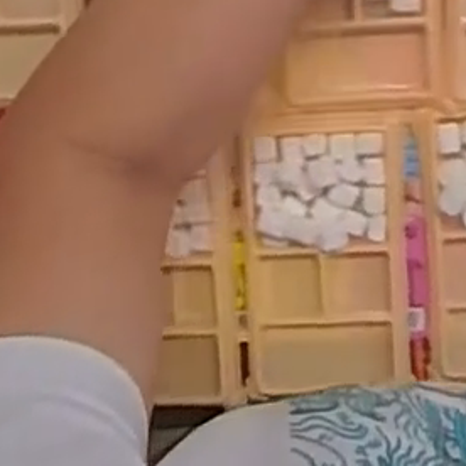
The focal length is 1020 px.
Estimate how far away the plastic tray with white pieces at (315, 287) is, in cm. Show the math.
Endpoints: (322, 114), (331, 387)
Real size ≈ 12.9 cm
Size in the image = sqrt((331 - 322)^2 + (387 - 114)^2) = 273 px
Distance = focal length * real size / size in the image = 1020 * 12.9 / 273 = 48.2 cm
